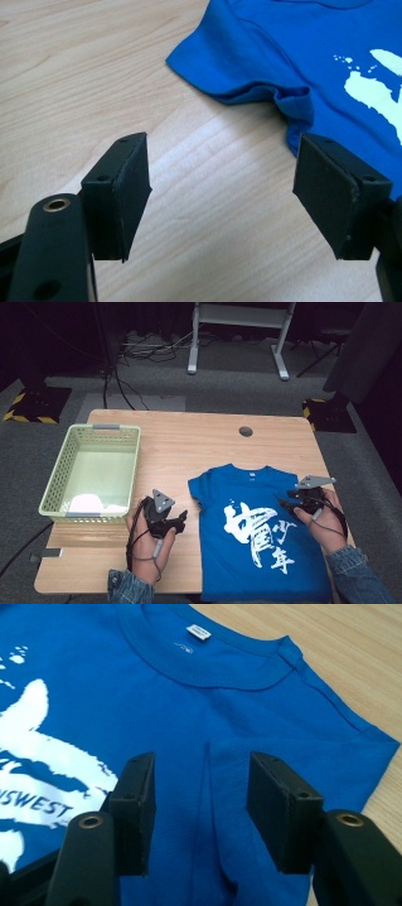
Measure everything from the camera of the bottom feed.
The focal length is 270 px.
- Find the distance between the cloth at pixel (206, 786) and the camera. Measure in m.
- 0.143 meters.
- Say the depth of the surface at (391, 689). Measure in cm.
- 20.1 centimeters.
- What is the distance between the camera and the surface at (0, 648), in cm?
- 15.9 centimeters.
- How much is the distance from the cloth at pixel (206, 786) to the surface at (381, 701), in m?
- 0.140 meters.
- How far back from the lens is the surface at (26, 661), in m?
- 0.158 meters.
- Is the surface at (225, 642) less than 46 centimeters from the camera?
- Yes.
